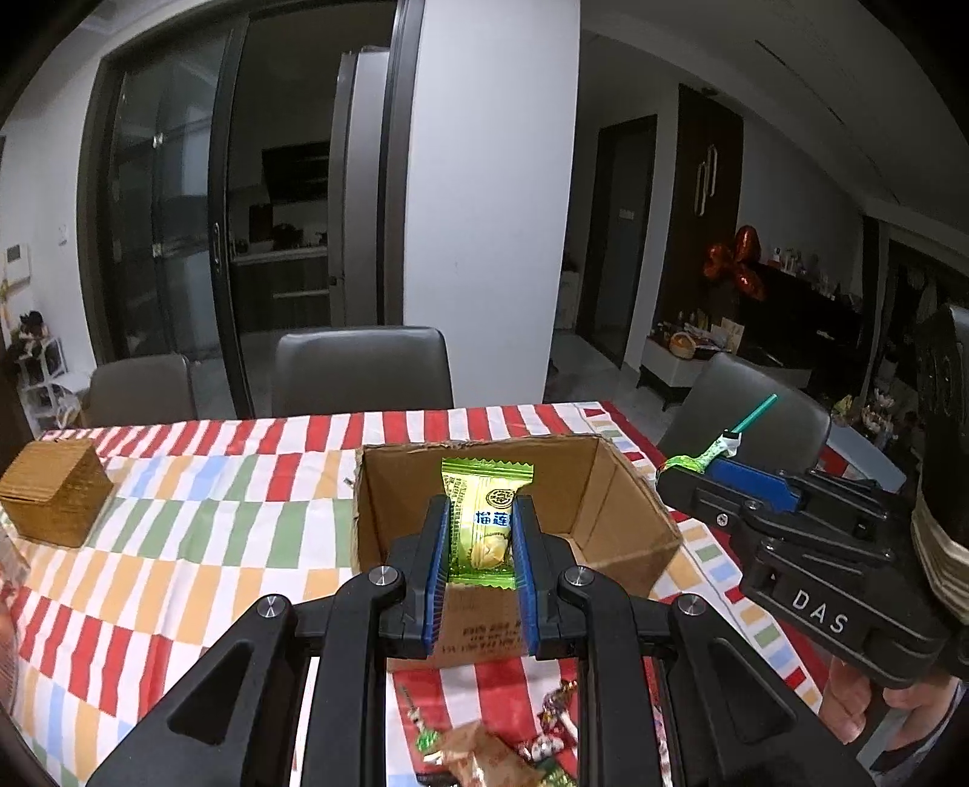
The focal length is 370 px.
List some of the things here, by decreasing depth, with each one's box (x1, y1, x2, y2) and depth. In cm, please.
wicker basket: [669, 332, 696, 360]; 212.2 cm
red foil balloon: [703, 243, 733, 280]; 204.7 cm
red foil balloon: [733, 225, 761, 263]; 204.2 cm
red foil balloon: [734, 263, 766, 301]; 198.3 cm
gray refrigerator: [328, 48, 389, 326]; 106.7 cm
black leather chair: [272, 326, 453, 417]; 71.8 cm
black leather chair: [658, 352, 830, 472]; 59.2 cm
cardboard box: [354, 435, 681, 670]; 38.8 cm

